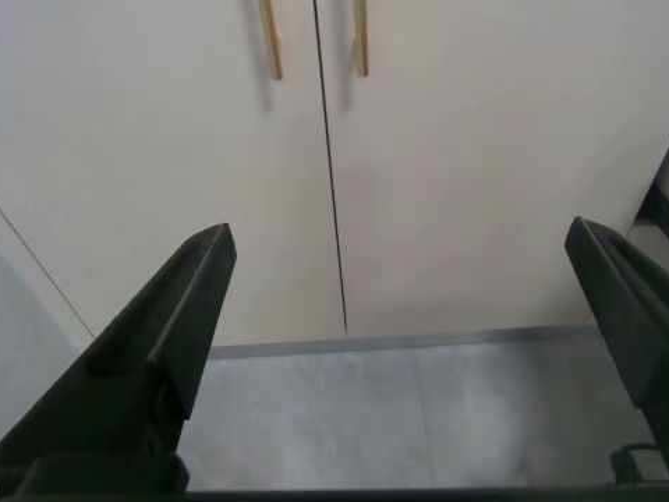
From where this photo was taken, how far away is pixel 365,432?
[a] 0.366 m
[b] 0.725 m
b
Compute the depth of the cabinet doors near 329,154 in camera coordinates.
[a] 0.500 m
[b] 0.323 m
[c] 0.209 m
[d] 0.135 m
a
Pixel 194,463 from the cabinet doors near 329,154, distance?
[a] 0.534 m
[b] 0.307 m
a
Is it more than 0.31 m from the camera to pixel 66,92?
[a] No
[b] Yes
b
